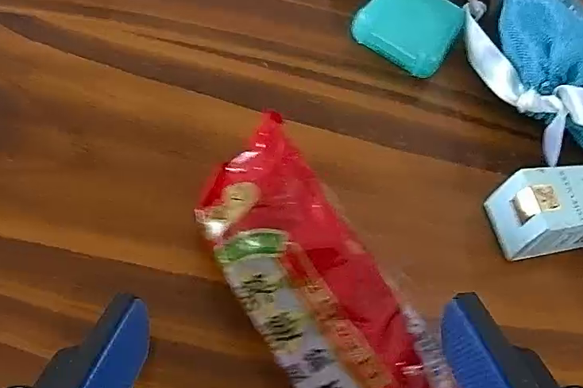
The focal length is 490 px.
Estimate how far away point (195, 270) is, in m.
0.14
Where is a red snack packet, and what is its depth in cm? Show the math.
Location: (329, 306)
Endpoints: (277, 363), (389, 283)
Size in the image = √((389 − 277)² + (363 − 283)²) = 138 px
True size ≈ 3.5 cm
Distance from the camera = focal length × true size / size in the image = 490 × 3.5 / 138 = 12.4 cm
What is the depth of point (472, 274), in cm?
15.4
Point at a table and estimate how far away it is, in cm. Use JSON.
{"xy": [62, 24], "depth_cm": 17.8}
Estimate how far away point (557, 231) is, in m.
0.14
